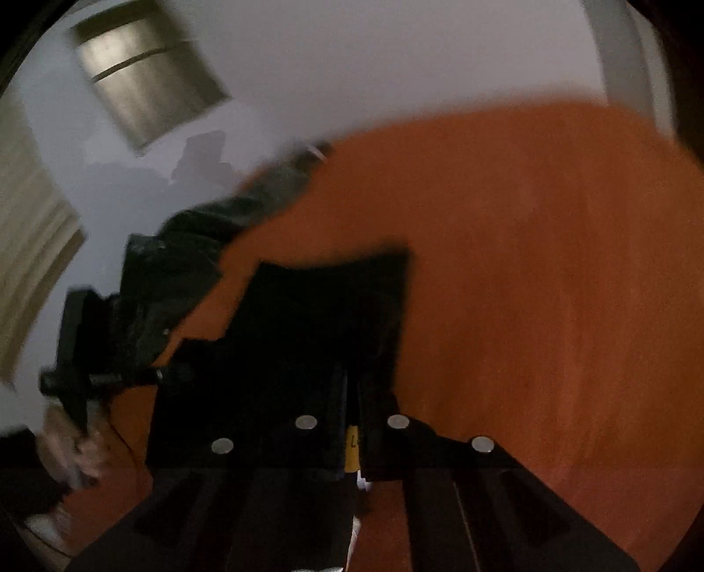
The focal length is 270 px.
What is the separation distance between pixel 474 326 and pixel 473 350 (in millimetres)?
25

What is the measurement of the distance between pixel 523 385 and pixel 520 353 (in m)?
0.028

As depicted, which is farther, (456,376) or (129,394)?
(129,394)

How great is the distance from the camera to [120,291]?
530mm

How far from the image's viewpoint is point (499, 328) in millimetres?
214

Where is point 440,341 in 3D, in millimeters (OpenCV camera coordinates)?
(81, 41, 236)

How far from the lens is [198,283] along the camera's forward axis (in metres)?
0.561

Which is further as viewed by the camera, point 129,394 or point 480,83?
point 480,83

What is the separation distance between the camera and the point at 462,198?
0.351 m

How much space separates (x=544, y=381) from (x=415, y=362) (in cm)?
11.6

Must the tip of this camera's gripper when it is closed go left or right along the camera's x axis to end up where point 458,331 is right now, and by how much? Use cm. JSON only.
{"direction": "right", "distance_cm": 9.6}

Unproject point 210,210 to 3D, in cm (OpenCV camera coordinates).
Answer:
(-38.9, -23.6, 65.1)

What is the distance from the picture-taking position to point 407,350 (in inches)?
9.71

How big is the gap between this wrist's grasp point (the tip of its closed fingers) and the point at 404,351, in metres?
0.129

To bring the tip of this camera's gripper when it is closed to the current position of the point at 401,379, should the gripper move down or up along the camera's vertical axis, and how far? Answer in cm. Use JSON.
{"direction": "down", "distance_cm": 3.8}

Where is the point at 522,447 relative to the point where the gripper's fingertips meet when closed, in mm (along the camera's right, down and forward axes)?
(125, 75, 18)

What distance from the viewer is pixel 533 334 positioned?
19.4 centimetres

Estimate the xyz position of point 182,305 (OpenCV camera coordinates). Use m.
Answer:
(-0.378, 0.019, 0.527)

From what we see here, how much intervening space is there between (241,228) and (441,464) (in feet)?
2.226

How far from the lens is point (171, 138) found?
2.617ft

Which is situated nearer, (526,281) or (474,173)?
(526,281)

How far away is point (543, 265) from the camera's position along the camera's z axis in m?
0.227

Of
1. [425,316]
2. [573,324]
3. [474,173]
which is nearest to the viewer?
[573,324]

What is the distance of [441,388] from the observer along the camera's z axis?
0.208 metres

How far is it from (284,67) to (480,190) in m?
0.934

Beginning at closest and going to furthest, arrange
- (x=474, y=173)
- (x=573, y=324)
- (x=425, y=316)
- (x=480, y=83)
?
(x=573, y=324) → (x=425, y=316) → (x=474, y=173) → (x=480, y=83)
